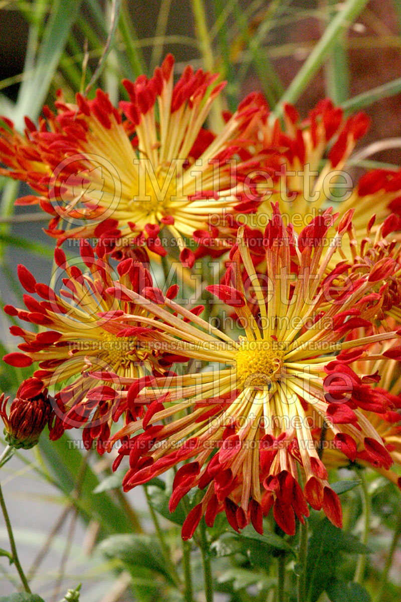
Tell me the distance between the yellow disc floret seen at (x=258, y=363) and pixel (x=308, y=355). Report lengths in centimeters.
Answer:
around 1.4 cm
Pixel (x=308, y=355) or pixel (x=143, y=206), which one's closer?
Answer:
pixel (x=308, y=355)
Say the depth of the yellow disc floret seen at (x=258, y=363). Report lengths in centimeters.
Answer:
around 24.0 cm
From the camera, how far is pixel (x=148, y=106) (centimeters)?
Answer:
around 27.4 cm
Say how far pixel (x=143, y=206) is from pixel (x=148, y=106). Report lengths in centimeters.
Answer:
around 3.2 cm
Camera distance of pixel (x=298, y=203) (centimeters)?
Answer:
around 31.3 cm
